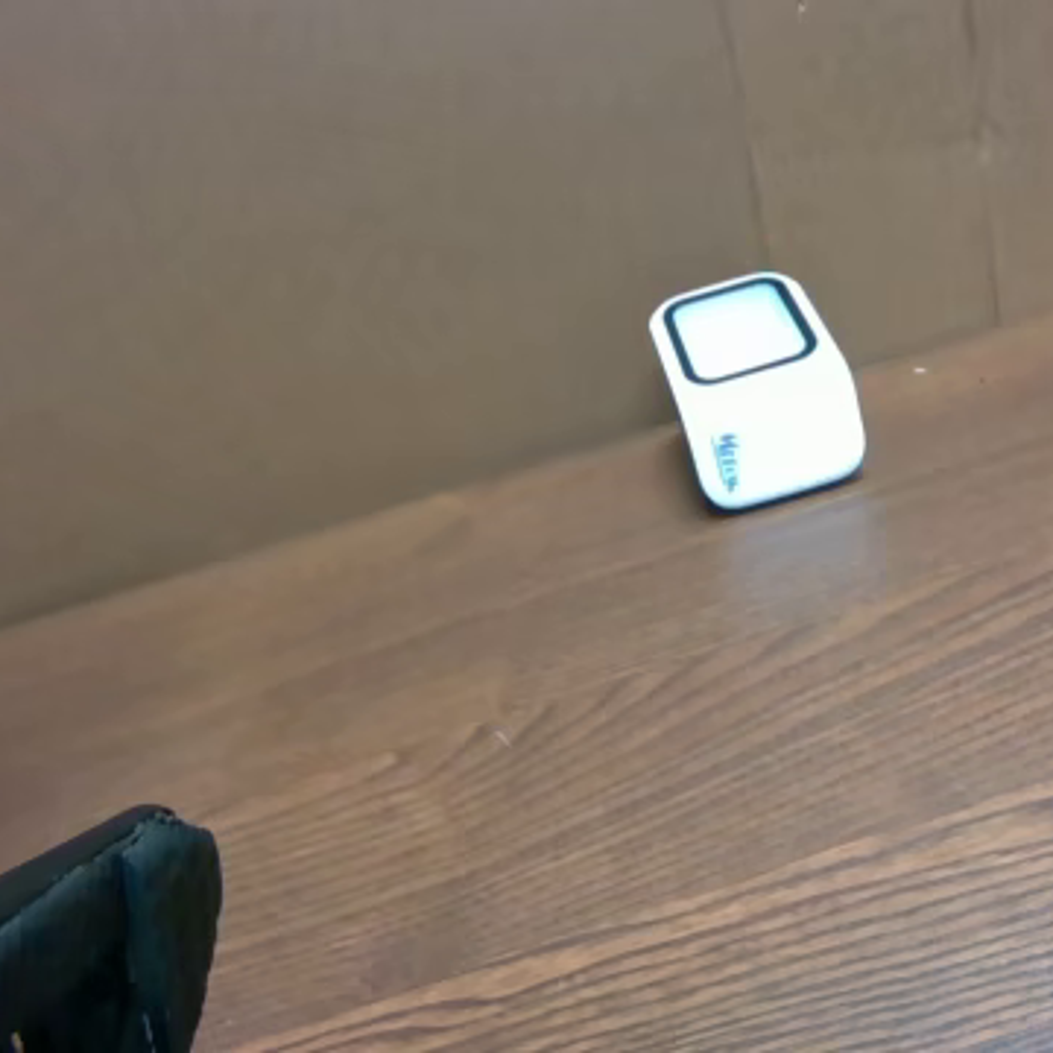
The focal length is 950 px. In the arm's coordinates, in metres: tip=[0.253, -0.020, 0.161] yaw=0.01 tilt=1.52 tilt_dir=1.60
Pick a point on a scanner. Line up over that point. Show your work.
Scanner: at (759, 393)
Going straight down, the gripper lands: below the picture
Gap right in the picture: about 0.026 m
Gap up in the picture: about 0.387 m
Picture right, in the arm's axes = (cos(yaw), sin(yaw)) = (cos(0.01), sin(0.01)) = (1.000, 0.010)
Picture up, in the arm's axes = (-sin(yaw), cos(yaw)) = (-0.010, 1.000)
Move = gap right * picture right + gap up * picture up = 0.026 * (1.000, 0.010) + 0.387 * (-0.010, 1.000) = (0.022, 0.387) m
Goal = tip + move = (0.253, -0.020) + (0.022, 0.387) = (0.275, 0.367) m
Length of the move = sqrt(0.022^2 + 0.387^2) = 0.388 m
Lined up before the move (within 0.02 m)? 0.388 >= 0.02, so no
